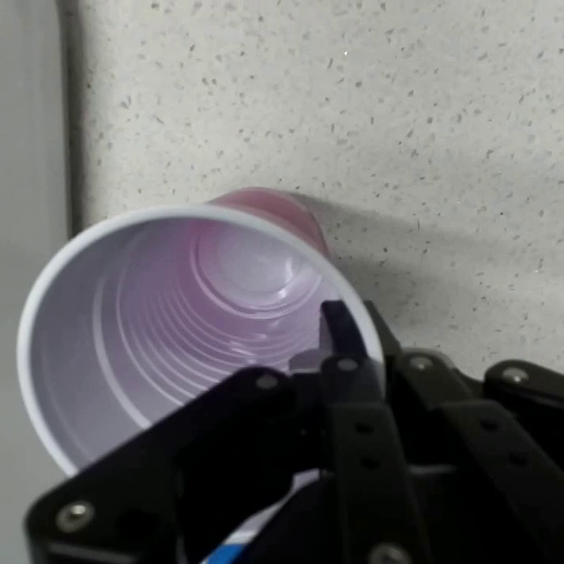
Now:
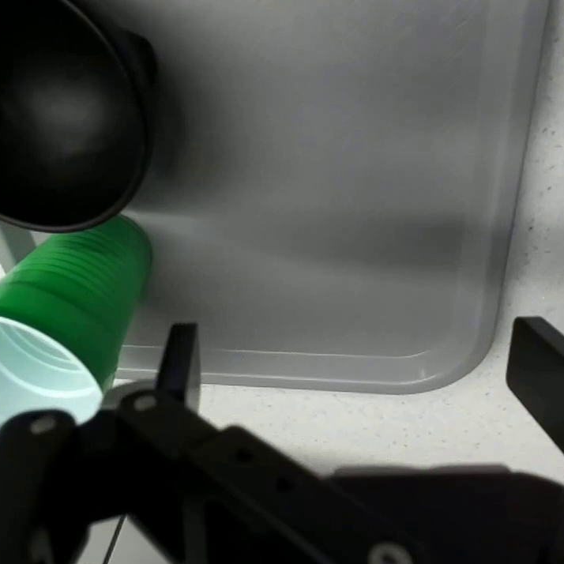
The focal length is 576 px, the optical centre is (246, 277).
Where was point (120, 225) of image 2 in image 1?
out of view
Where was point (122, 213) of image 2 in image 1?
out of view
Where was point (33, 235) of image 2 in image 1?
out of view
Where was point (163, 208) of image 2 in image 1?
out of view
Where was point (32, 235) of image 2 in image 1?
out of view
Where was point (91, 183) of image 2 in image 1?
out of view
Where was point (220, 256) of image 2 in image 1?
out of view
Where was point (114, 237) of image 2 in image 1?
out of view
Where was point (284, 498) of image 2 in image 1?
on the gripper
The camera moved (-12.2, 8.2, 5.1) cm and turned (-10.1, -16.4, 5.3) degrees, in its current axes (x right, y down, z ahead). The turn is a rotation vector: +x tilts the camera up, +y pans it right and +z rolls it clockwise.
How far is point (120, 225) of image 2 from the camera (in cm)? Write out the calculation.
In image 1: out of view, so can't triangulate
Depth ≈ 34.0 cm
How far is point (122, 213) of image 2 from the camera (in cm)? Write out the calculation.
In image 1: out of view, so can't triangulate
Depth ≈ 35.0 cm
